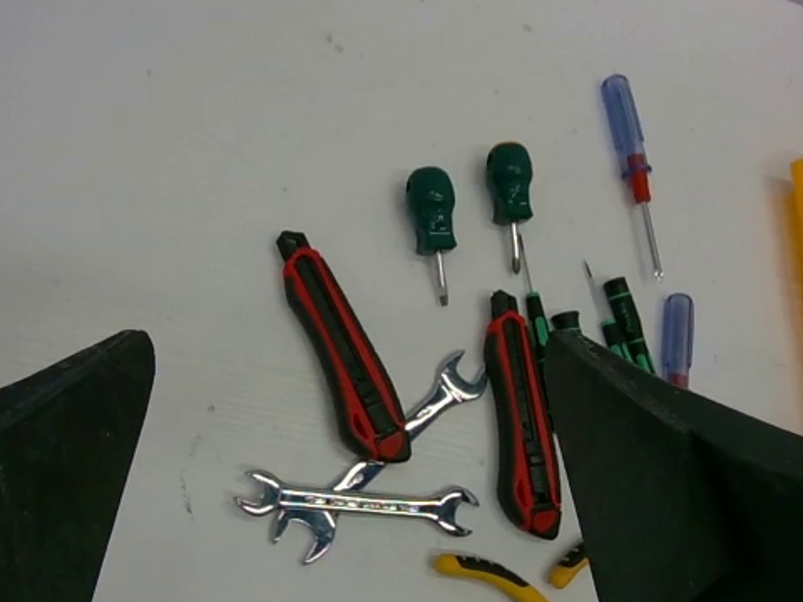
### The wrenches at x=360, y=505 is how far from the camera? A rough figure will do.
0.38 meters

